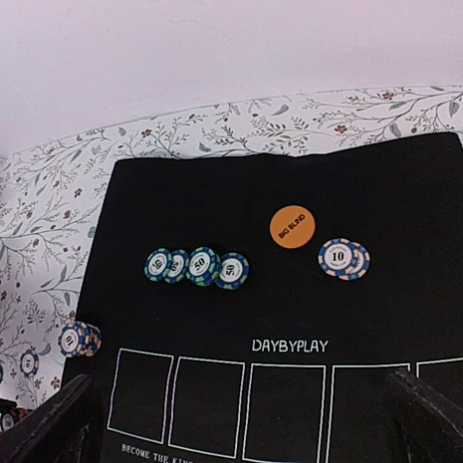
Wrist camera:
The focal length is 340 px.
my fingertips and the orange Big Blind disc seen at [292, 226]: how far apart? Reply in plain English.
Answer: Distance from the claw tips to the orange Big Blind disc seen at [292, 226] is estimated at 274 millimeters.
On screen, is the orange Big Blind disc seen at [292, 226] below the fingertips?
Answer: No.
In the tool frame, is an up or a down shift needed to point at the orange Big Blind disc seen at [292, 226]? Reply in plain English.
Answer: In the gripper frame, pointing straight at the orange Big Blind disc seen at [292, 226] requires the gripper to move down.
